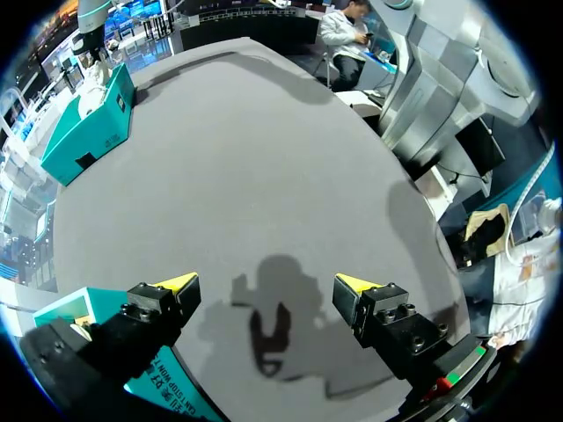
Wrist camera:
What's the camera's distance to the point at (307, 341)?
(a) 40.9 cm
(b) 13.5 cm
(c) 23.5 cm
c
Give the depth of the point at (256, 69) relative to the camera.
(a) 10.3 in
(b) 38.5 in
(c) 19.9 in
c
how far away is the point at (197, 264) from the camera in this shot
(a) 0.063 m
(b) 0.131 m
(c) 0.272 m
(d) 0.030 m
c
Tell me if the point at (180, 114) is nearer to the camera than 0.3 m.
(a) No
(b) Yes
a
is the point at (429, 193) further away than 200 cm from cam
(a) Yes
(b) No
b
